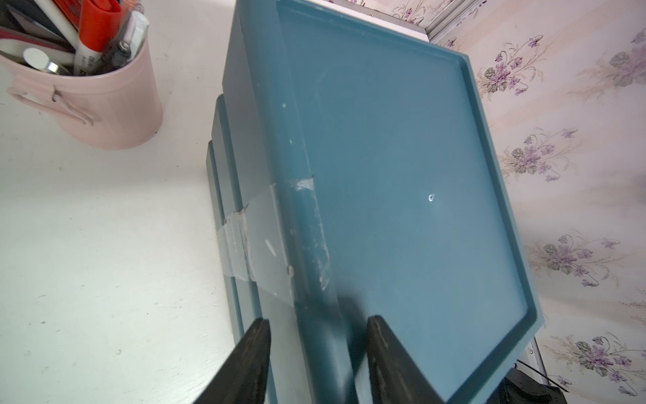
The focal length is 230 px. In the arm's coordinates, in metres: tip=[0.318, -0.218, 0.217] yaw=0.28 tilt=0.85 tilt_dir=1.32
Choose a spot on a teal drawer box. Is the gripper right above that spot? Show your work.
Teal drawer box: pixel (401, 158)
Spot straight below the gripper: (319, 327)
Gap right in the image ≈ 0.055 m
Gap up in the image ≈ 0.081 m
Image right, in the arm's axes = (cos(yaw), sin(yaw)) = (cos(0.28), sin(0.28)) = (0.961, 0.276)
Image up, in the arm's axes = (-sin(yaw), cos(yaw)) = (-0.276, 0.961)
Move = gap right * image right + gap up * image up = 0.055 * (0.961, 0.276) + 0.081 * (-0.276, 0.961) = (0.030, 0.093) m
Goal = tip + move = (0.318, -0.218) + (0.030, 0.093) = (0.348, -0.125) m
Length of the move = sqrt(0.030^2 + 0.093^2) = 0.098 m
Lined up (within 0.02 m)? 0.098 >= 0.02, so no
